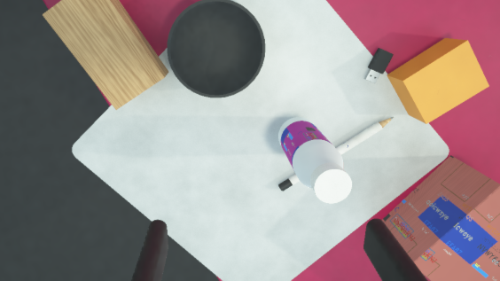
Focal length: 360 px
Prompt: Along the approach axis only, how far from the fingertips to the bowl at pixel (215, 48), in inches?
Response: Close to 10.2 inches.

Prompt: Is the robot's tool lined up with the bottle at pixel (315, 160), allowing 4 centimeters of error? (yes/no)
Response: No

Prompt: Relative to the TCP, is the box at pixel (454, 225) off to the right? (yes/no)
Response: Yes

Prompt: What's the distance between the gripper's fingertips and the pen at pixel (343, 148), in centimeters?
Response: 29.0 centimeters, roughly.

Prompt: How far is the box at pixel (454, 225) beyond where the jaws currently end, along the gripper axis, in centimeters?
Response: Around 18.9 centimeters to go.

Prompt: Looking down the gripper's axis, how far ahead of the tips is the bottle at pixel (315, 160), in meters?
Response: Estimated 0.160 meters.

